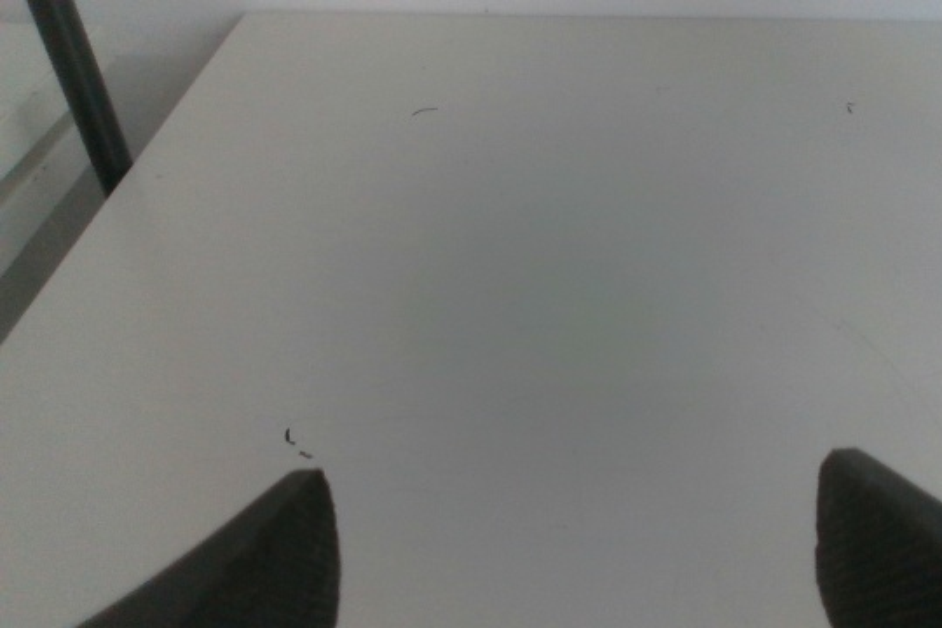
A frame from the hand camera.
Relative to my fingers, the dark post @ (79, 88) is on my left.
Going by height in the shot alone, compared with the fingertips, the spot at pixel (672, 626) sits lower.
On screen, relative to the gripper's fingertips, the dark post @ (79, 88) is higher.
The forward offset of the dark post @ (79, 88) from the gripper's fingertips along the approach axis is 0.292m.
